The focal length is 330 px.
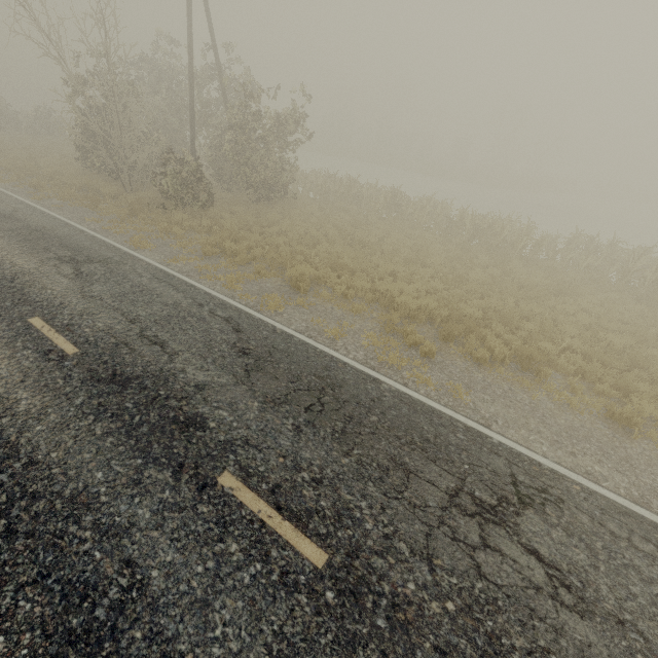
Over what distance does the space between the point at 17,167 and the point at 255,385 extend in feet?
74.3

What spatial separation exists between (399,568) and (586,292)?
13.3 meters

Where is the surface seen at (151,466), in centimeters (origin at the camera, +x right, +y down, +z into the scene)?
(-246, 191, 457)

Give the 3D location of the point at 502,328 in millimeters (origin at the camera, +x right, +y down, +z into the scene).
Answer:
(4978, -15, 9453)

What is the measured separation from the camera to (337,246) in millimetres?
14266

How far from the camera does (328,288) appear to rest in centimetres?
1077

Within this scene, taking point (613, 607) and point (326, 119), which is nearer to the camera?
point (613, 607)

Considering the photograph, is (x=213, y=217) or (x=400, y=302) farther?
(x=213, y=217)

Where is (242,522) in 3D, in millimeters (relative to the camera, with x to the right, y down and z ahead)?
(-1081, 2411, 4094)

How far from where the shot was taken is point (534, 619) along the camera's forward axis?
11.9ft

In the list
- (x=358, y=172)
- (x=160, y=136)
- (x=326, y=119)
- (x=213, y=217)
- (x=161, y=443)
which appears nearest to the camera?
(x=161, y=443)

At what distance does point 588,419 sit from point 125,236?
15.1 metres

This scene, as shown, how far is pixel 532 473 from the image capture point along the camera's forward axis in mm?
5383

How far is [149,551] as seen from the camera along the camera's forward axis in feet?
12.2

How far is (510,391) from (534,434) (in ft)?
4.06

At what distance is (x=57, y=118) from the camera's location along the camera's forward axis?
30250 millimetres

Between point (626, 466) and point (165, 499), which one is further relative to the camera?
point (626, 466)

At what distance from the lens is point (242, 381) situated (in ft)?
20.4

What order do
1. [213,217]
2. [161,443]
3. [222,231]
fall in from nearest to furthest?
[161,443], [222,231], [213,217]

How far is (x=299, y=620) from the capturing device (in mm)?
3377

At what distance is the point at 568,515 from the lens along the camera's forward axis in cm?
480
